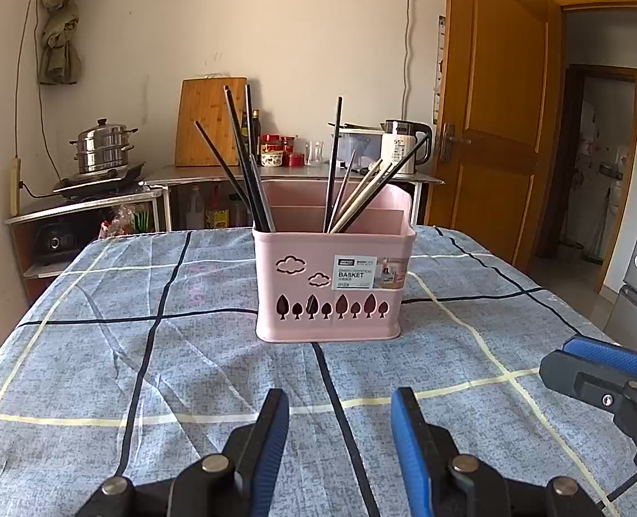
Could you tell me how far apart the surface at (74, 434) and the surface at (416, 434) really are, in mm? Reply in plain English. About 252 mm.
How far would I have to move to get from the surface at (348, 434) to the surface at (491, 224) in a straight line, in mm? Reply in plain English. Close to 1715 mm.
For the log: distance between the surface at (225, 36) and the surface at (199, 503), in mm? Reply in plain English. ~1802 mm
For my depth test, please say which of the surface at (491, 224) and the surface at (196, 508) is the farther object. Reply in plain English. The surface at (491, 224) is the more distant one.
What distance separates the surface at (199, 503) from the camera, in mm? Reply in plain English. About 57 mm from the camera.
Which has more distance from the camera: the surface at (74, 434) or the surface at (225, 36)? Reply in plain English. The farther one is the surface at (225, 36).
